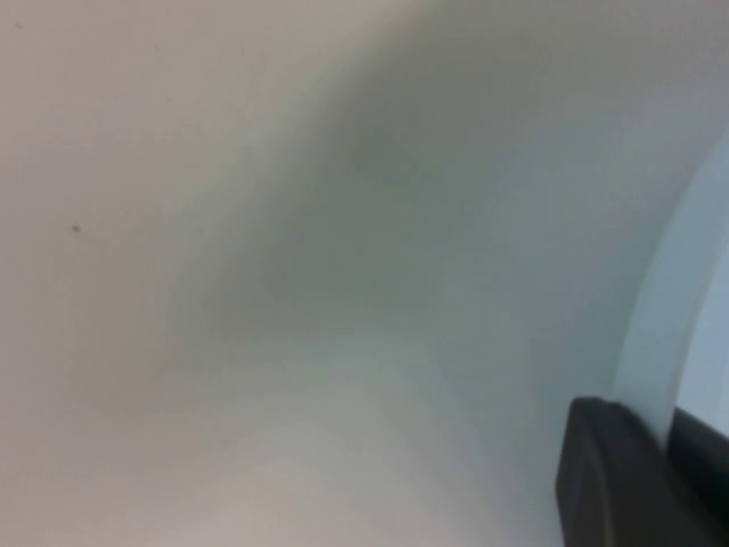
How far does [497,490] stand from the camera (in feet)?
0.494

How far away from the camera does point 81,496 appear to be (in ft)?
0.434

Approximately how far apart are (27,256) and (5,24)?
4.5 cm

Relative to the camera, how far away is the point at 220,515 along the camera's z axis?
0.451 ft

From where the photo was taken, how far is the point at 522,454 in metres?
0.152

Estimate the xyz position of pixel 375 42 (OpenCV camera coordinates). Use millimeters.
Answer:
(2, -51, 148)

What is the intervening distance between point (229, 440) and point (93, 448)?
0.025 meters

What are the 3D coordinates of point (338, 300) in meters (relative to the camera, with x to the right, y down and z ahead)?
(-0.006, 0.004, 0.144)

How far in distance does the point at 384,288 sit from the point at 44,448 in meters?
0.072

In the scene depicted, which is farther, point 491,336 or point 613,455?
point 491,336

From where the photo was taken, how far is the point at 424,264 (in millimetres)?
148

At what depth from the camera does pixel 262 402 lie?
140 mm

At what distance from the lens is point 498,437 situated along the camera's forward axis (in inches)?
5.94

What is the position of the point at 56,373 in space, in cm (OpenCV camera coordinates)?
(-5.9, 1.8, 13.2)

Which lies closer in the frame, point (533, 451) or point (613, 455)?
point (613, 455)

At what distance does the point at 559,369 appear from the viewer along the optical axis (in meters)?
0.154

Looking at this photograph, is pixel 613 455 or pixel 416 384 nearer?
pixel 613 455

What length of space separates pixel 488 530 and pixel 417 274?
5.7cm

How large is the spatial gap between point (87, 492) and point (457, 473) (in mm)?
74

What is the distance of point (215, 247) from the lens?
5.48 inches

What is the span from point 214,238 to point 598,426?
80mm
